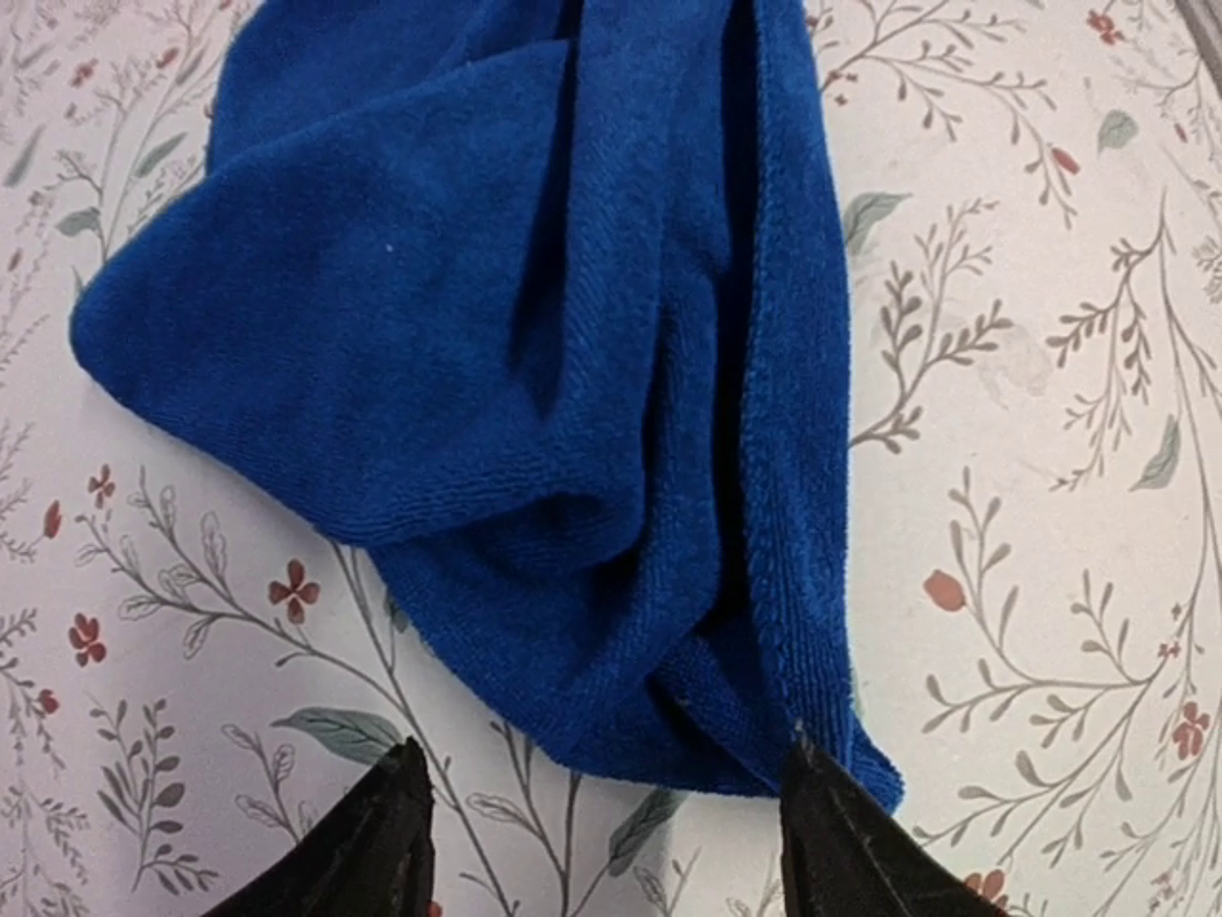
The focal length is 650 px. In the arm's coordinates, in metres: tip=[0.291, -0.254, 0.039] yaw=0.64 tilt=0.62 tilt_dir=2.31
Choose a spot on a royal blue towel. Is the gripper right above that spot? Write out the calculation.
Royal blue towel: at (493, 291)
Going straight down, the gripper lands at: (617, 735)
Error right in the picture ≈ -0.026 m
Error up in the picture ≈ 0.091 m
Picture right, in the arm's axes = (cos(yaw), sin(yaw)) = (cos(0.64), sin(0.64)) = (0.802, 0.597)
Picture up, in the arm's axes = (-sin(yaw), cos(yaw)) = (-0.597, 0.802)
Move = error right × picture right + error up × picture up = -0.026 × (0.802, 0.597) + 0.091 × (-0.597, 0.802) = (-0.075, 0.057) m
Goal = tip + move = (0.291, -0.254) + (-0.075, 0.057) = (0.216, -0.197) m
Distance to move = √((-0.075)² + 0.057²) = 0.094 m
Lined up (within 0.02 m)? 0.094 ≥ 0.02, so no
